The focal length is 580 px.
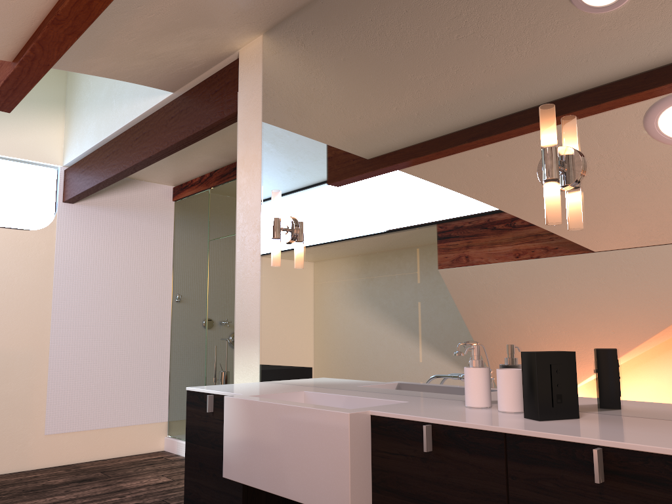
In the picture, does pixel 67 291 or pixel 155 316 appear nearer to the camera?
pixel 67 291

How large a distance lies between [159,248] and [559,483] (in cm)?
489

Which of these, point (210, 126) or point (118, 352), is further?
point (118, 352)

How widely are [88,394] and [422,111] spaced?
13.6 feet

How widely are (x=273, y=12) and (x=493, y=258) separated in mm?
1596

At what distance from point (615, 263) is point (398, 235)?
29.9 inches

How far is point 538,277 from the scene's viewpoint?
1.64 m

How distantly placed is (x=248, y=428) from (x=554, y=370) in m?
0.98

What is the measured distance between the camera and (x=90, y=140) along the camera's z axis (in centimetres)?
456

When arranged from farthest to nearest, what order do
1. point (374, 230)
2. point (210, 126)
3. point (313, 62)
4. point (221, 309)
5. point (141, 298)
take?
point (141, 298), point (221, 309), point (210, 126), point (313, 62), point (374, 230)

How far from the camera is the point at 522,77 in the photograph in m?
1.75

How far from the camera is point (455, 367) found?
6.00ft

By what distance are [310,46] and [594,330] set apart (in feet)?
5.70

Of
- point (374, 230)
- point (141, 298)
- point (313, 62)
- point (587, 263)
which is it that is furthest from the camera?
point (141, 298)

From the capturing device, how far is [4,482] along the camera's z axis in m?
4.28

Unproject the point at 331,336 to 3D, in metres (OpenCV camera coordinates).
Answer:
(-0.02, 0.24, 2.26)

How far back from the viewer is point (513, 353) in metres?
1.68

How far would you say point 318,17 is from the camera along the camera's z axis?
2.54 m

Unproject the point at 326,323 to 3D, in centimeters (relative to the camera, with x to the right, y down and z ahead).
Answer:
(-4, 19, 229)

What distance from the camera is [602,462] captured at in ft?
3.69

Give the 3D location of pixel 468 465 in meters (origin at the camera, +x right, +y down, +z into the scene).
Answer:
(0.31, 0.44, 1.35)

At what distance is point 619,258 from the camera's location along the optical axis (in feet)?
4.86

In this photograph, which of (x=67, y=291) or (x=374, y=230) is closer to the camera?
(x=374, y=230)
